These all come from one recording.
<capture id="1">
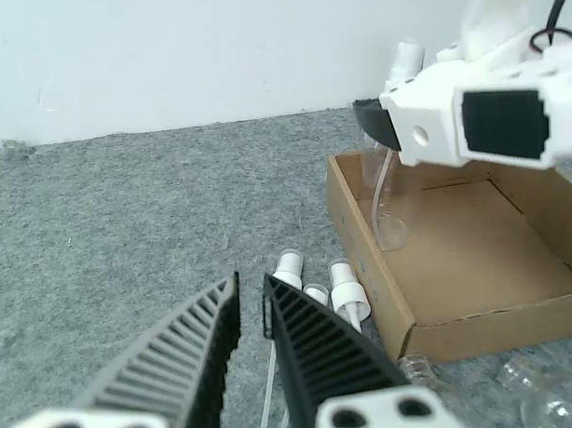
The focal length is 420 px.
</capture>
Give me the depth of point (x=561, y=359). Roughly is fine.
approximately 28 cm
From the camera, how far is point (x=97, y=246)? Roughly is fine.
approximately 40 cm
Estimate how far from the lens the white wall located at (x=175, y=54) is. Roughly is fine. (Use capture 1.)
approximately 53 cm
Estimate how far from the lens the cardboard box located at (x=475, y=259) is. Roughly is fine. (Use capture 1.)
approximately 38 cm
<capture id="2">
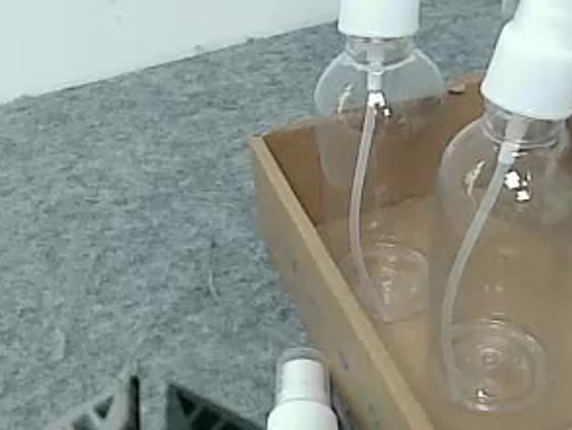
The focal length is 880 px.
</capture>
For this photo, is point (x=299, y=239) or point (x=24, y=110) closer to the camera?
point (x=299, y=239)
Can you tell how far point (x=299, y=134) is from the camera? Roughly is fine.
approximately 31 cm
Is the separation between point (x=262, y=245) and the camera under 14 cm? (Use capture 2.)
no
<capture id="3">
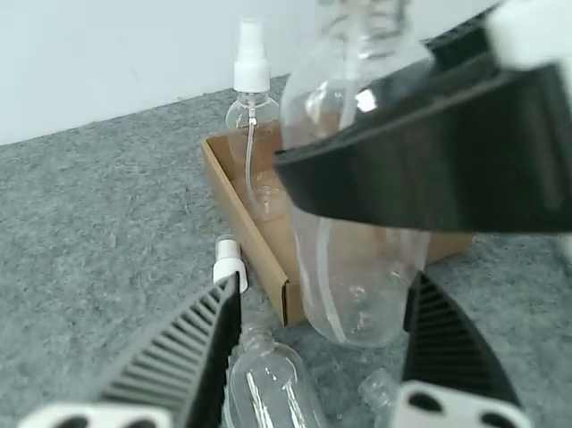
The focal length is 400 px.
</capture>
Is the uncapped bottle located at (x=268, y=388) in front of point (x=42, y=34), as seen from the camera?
yes
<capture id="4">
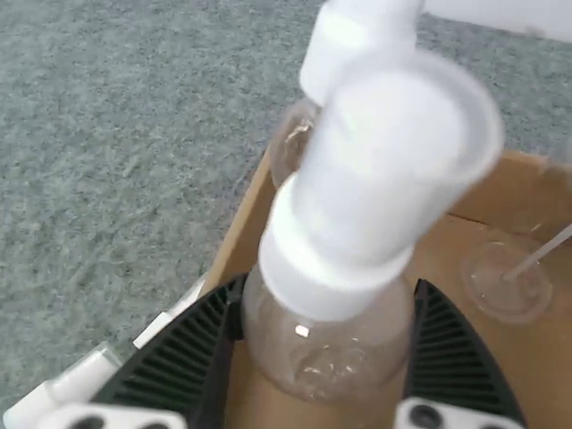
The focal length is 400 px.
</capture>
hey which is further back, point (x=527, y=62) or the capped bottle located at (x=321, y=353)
point (x=527, y=62)
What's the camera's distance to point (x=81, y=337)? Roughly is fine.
approximately 19 cm
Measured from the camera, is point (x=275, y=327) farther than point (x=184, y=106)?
no
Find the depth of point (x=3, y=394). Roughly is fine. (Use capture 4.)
approximately 18 cm
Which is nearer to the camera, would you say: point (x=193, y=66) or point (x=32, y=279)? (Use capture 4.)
point (x=32, y=279)
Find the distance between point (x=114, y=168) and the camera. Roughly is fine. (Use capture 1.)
approximately 48 cm
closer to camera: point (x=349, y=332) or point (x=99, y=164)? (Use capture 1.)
point (x=349, y=332)
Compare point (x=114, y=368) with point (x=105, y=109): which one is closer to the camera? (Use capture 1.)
point (x=114, y=368)
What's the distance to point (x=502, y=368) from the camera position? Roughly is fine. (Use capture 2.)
approximately 28 cm
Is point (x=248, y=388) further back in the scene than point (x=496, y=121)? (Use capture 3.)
yes
